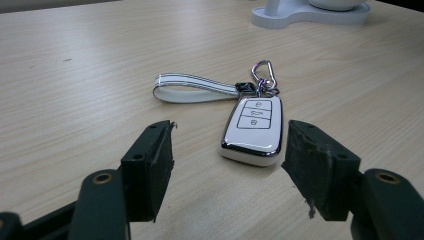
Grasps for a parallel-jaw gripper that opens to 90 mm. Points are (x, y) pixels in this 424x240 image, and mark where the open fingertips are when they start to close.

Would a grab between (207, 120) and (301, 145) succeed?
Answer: Yes

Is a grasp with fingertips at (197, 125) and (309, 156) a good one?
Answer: Yes

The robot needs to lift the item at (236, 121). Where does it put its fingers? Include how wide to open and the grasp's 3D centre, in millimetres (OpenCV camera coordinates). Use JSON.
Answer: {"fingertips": [[213, 120], [294, 139]], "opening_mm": 62, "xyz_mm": [31, 7, 166]}

